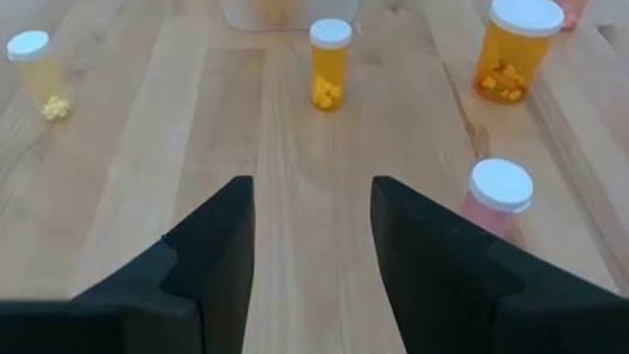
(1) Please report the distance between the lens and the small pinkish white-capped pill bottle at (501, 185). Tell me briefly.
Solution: 22.0 centimetres or so.
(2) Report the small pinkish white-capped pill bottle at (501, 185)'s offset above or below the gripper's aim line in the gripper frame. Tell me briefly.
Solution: You'd move 4.9 centimetres down.
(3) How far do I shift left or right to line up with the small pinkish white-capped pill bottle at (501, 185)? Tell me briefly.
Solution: 9.3 centimetres right, approximately.
